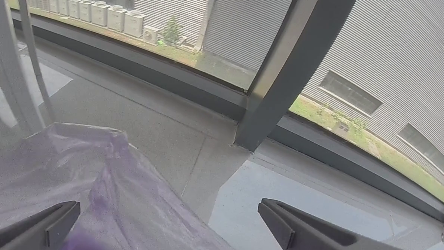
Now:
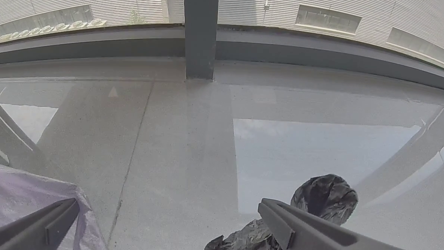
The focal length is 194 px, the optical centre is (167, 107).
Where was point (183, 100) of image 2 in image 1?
[227, 163]
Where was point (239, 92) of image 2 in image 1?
[270, 172]
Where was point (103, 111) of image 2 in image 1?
[159, 148]
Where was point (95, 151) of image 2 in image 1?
[148, 185]
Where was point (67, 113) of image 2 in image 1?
[125, 136]
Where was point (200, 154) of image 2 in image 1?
[231, 216]
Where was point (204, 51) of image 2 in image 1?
[259, 131]
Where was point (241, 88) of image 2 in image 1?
[272, 168]
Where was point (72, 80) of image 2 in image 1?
[132, 100]
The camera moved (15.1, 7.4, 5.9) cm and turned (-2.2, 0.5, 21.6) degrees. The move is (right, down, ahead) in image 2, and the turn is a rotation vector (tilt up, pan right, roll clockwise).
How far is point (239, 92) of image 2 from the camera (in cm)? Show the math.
In image 1: (270, 172)
Lens distortion: too large to triangulate
Depth ≈ 41.3 cm
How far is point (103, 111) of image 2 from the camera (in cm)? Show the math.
In image 1: (159, 148)
Lens distortion: small
Without the rotation = (159, 148) rotated by (2.2, -0.5, -21.6) degrees = (172, 141)
Disparity in x = 172 - 103 = 69 px
Pixels from centre = 172 - 167 = 5 px
Depth = (focal length × move right - pixels from centre × move ahead) / disparity = (194 × 15.1 - 5 × 5.9) / 69 = (2929.4 - 29.5) / 69 = 2899.9 / 69 = 42.0 cm
